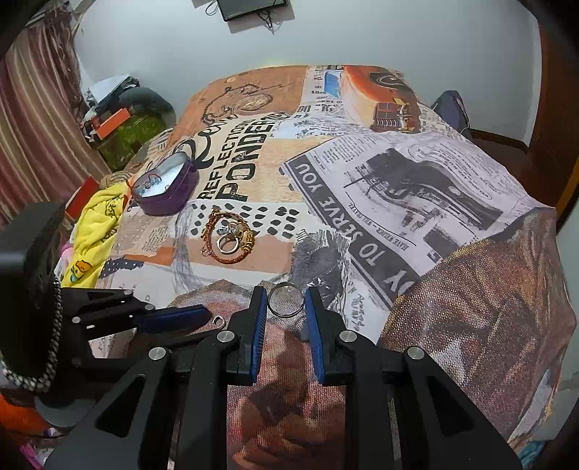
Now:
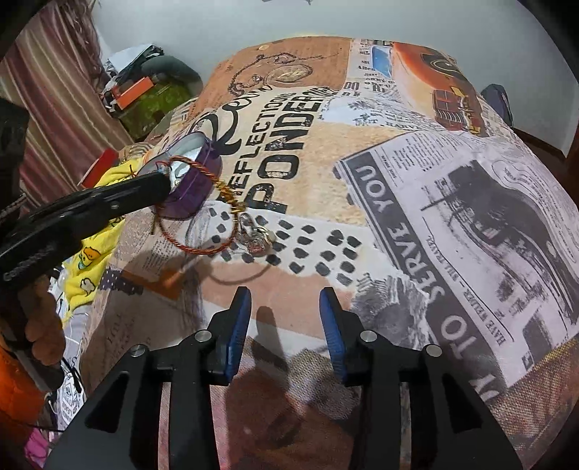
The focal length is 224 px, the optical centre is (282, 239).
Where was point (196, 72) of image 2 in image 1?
[170, 103]
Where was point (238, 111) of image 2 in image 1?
[210, 136]
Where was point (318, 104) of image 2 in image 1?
[271, 126]
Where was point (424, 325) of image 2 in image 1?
[347, 255]
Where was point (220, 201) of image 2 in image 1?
[199, 198]
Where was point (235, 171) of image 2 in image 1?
[210, 178]
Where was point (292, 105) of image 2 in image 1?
[251, 128]
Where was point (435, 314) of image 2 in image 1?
[355, 247]
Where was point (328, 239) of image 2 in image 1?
[276, 213]
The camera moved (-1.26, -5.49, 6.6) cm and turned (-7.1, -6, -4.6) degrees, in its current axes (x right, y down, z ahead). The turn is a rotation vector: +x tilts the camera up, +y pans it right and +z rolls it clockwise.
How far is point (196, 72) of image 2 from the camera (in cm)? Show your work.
Same point in image 1: (170, 103)
Lens distortion: too large to triangulate
Depth ≈ 125.6 cm
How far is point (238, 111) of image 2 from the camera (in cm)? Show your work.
Same point in image 1: (210, 136)
Lens distortion: too large to triangulate
Depth ≈ 25.9 cm
